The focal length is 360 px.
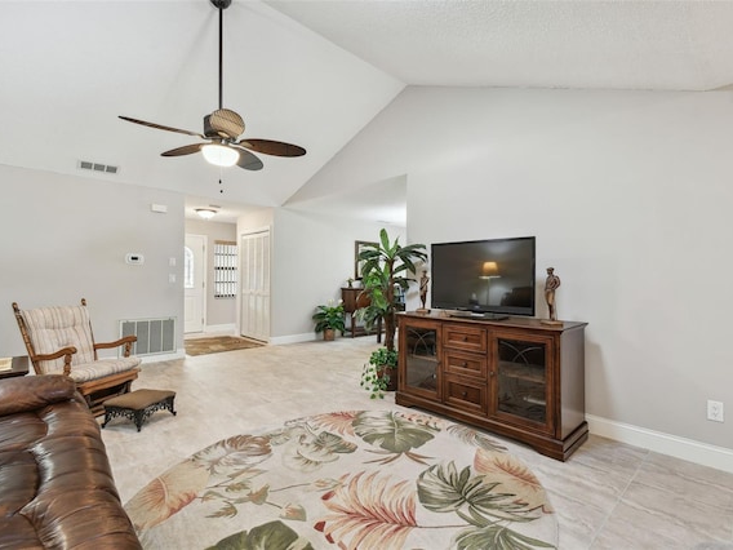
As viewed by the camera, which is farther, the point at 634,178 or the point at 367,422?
the point at 367,422

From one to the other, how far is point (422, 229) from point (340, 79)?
194 cm

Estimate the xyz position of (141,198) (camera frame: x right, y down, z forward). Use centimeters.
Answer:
(-316, -108, 531)

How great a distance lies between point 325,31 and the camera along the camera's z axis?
3.14 metres

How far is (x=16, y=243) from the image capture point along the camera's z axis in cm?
448

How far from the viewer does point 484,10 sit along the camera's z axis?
2043 millimetres

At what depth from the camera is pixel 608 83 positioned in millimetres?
2570

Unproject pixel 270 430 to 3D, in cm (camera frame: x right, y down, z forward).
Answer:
(-76, 125, 296)

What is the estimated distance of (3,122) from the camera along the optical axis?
389 centimetres

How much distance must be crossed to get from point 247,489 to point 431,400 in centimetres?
167

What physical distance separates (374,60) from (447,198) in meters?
1.48

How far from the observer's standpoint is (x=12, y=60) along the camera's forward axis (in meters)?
3.25

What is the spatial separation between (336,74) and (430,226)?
6.52 feet

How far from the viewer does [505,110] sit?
10.8 feet

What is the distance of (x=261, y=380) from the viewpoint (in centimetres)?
438

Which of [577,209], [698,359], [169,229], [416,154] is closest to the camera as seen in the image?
[698,359]

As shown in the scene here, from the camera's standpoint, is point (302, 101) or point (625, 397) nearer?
point (625, 397)

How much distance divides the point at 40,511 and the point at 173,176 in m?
5.00

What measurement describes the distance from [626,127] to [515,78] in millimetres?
939

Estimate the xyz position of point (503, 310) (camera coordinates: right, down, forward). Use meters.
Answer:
(1.12, 0.29, 2.89)

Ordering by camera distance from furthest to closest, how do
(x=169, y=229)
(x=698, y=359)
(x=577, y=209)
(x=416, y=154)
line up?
(x=169, y=229) → (x=416, y=154) → (x=577, y=209) → (x=698, y=359)

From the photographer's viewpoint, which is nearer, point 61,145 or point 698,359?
point 698,359

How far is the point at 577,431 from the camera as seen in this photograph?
260 cm
